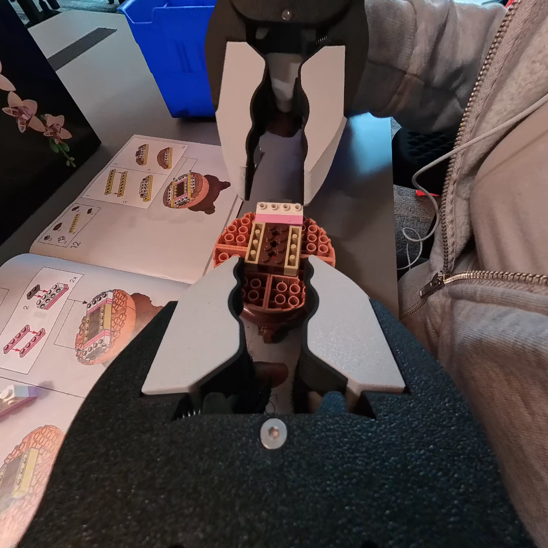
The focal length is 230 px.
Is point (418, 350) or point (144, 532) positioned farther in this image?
point (418, 350)

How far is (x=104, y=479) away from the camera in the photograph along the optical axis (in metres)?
0.044

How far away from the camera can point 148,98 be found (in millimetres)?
357

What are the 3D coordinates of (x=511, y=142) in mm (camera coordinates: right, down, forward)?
(129, -71, 124)

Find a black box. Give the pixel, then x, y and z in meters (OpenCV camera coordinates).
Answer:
(29, 118), at (-0.232, -0.148, 0.219)

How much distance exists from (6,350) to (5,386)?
26 mm

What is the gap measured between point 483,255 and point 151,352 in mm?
179

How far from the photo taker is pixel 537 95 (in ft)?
0.386

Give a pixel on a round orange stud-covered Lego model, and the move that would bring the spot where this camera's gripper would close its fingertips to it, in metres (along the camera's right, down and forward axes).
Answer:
[284,293], offset (0.006, 0.021, -0.006)

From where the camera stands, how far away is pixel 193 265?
21.0cm

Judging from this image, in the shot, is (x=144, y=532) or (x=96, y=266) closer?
(x=144, y=532)

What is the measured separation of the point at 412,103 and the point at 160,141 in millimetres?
298

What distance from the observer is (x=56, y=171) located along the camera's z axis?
251 mm

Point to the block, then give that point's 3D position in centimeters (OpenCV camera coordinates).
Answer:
(280, 213), at (0.4, -4.1, 15.6)

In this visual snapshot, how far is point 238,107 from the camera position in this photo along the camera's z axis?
0.465 ft

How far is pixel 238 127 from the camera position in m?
0.142

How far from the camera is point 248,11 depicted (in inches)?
5.33

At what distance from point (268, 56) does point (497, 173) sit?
0.530 ft

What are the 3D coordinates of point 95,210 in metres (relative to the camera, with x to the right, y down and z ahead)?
(-0.188, -0.067, 0.242)

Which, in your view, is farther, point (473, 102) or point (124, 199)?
point (124, 199)
